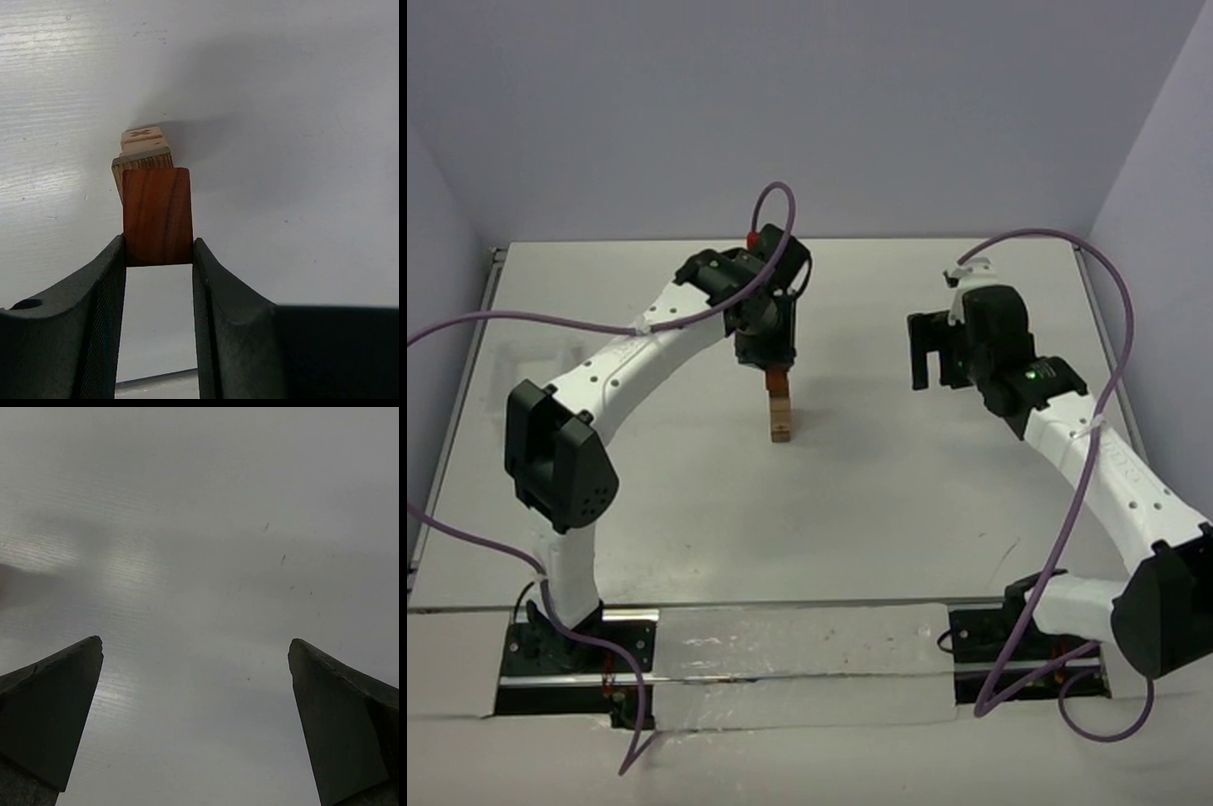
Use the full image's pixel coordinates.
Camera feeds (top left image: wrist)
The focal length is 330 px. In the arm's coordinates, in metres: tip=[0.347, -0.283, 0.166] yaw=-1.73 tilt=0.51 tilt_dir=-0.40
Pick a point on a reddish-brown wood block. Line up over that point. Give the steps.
Reddish-brown wood block: at (158, 216)
Spot straight below the gripper: (160, 240)
Gap right in the image ~ 0.000 m
Gap up in the image ~ 0.009 m
Image right, in the arm's axes = (cos(yaw), sin(yaw)) = (cos(-1.73), sin(-1.73)) = (-0.159, -0.987)
Image up, in the arm's axes = (-sin(yaw), cos(yaw)) = (0.987, -0.159)
Move = gap right * image right + gap up * image up = 0.000 * (-0.159, -0.987) + 0.009 * (0.987, -0.159) = (0.009, -0.001) m
Target = tip + move = (0.347, -0.283) + (0.009, -0.001) = (0.356, -0.284) m
Length of the move = sqrt(0.009**2 + (-0.001)**2) = 0.009 m
Lined up before the move (within 0.02 m)? 0.009 < 0.02, so yes
